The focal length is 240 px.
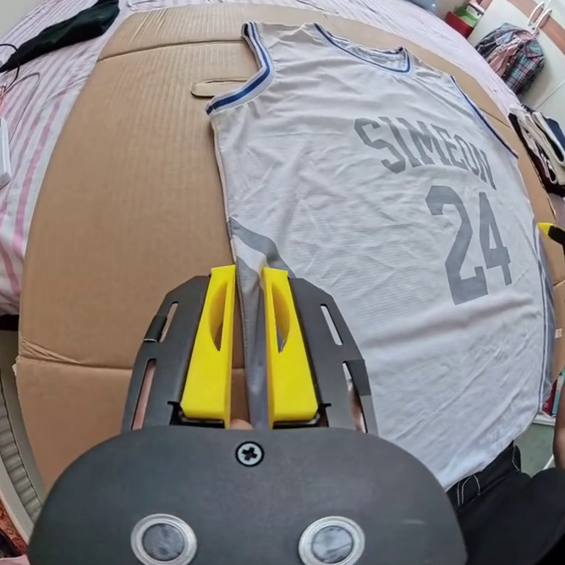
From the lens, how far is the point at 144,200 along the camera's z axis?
181 mm

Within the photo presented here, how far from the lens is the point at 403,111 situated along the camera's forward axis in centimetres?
27.9

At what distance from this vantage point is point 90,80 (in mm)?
197

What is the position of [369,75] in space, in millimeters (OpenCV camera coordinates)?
(156, -324, 285)

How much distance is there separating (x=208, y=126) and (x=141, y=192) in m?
0.103

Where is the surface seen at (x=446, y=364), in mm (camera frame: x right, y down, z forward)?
(174, 86, 214)

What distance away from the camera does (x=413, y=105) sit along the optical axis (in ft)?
0.954

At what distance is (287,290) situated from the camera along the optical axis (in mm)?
108

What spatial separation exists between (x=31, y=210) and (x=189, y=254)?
0.204 meters

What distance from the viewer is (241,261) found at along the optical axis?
0.601ft

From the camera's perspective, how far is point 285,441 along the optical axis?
51 mm

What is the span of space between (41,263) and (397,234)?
35.3cm

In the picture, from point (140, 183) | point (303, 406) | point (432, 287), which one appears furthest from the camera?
point (432, 287)

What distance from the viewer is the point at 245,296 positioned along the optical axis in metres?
0.185

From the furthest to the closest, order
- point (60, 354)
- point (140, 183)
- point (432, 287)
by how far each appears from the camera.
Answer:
point (432, 287) > point (140, 183) > point (60, 354)

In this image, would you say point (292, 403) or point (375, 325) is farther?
point (375, 325)

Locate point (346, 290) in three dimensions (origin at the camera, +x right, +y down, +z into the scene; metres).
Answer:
(0.055, 0.007, 0.202)

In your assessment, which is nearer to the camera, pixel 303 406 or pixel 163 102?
pixel 303 406

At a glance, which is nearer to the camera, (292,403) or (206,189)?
(292,403)

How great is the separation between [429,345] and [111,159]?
37.3 centimetres

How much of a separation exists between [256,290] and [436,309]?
0.601ft

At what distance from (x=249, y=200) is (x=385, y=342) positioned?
0.172 m

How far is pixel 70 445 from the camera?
0.404 ft
